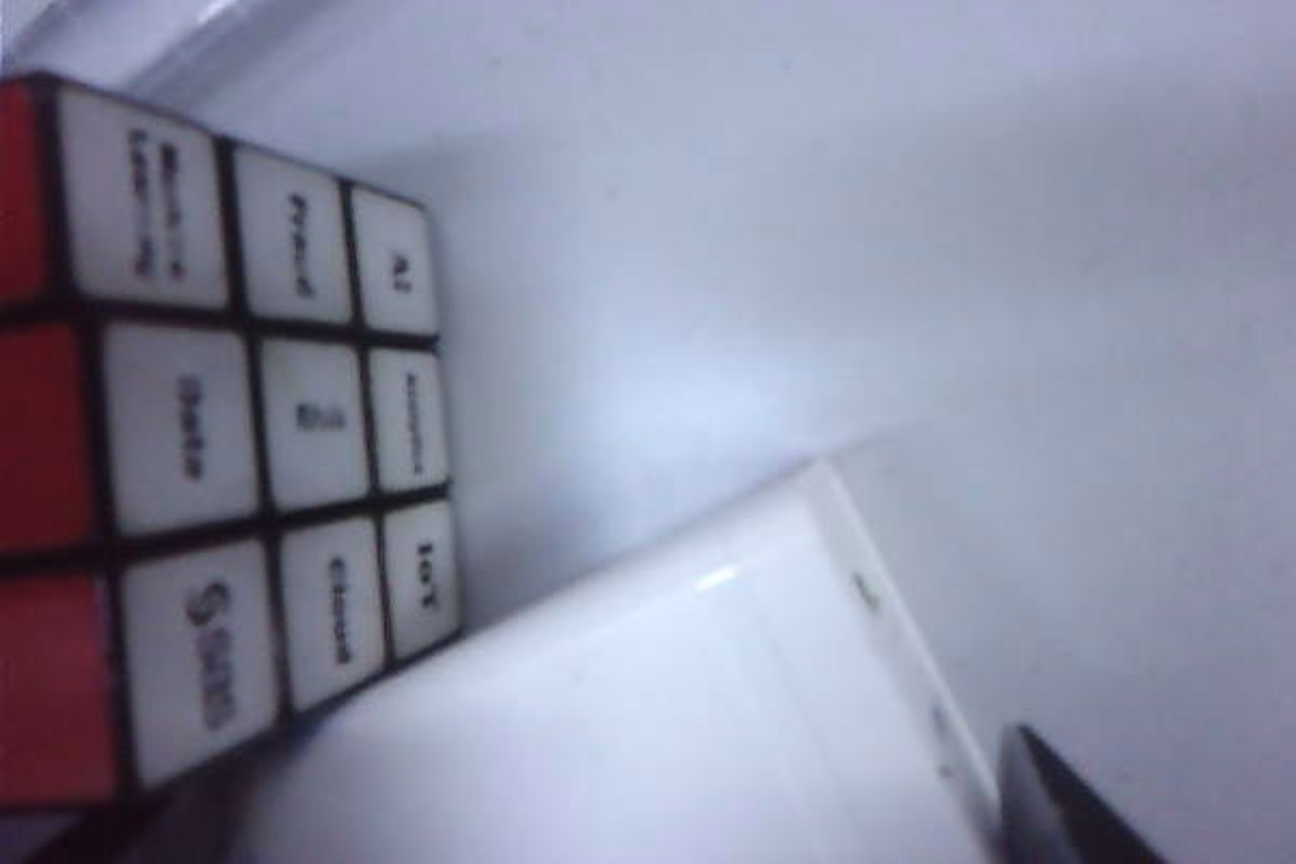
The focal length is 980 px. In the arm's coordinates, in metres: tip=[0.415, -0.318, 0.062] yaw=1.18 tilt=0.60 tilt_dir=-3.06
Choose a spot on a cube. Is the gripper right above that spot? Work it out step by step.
Cube: pixel (238, 430)
Going straight down, the gripper lands at: (613, 740)
Error right in the image ~ -0.034 m
Error up in the image ~ 0.029 m
Image right, in the arm's axes = (cos(yaw), sin(yaw)) = (cos(1.18), sin(1.18)) = (0.381, 0.925)
Image up, in the arm's axes = (-sin(yaw), cos(yaw)) = (-0.925, 0.381)
Move = error right * image right + error up * image up = -0.034 * (0.381, 0.925) + 0.029 * (-0.925, 0.381) = (-0.040, -0.020) m
Goal = tip + move = (0.415, -0.318) + (-0.040, -0.020) = (0.375, -0.338) m
Length of the move = sqrt((-0.040)**2 + (-0.020)**2) = 0.045 m
Lined up (within 0.02 m)? 0.045 >= 0.02, so no
